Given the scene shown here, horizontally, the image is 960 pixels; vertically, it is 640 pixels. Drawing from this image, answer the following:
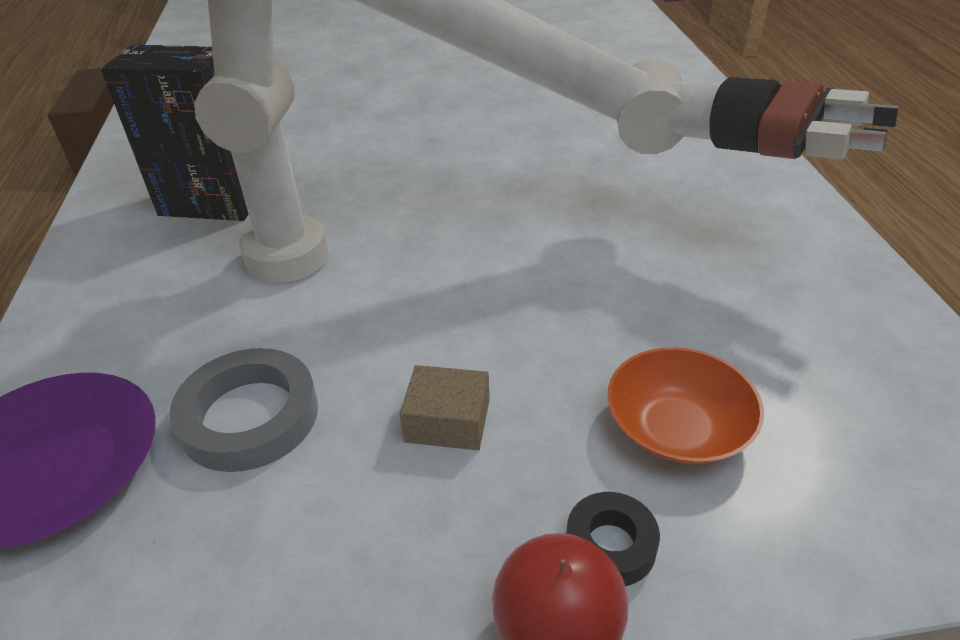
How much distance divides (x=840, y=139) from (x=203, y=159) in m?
0.620

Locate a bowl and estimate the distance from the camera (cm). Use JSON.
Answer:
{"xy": [685, 405], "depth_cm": 60.0}

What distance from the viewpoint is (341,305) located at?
0.716 meters

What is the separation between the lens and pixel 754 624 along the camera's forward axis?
0.466 metres

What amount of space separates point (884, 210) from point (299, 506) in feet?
6.393

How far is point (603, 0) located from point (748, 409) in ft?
3.326

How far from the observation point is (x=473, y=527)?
52.6 centimetres

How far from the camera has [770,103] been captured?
631 millimetres

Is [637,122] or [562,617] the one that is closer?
[562,617]

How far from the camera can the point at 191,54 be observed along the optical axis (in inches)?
29.50

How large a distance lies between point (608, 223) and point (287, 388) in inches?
15.42

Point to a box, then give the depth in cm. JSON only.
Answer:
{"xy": [173, 131], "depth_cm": 76.7}

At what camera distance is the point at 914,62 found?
2.699m

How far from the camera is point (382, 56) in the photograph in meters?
1.180

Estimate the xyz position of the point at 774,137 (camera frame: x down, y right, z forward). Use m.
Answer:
(-0.155, 0.249, 0.620)

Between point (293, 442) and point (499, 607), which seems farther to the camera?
point (293, 442)

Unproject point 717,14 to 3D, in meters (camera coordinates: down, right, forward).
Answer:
(-1.225, 0.952, 2.935)

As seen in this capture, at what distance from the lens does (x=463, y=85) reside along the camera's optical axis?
108.8cm

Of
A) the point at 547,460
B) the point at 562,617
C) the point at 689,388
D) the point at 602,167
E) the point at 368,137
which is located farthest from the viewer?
the point at 368,137
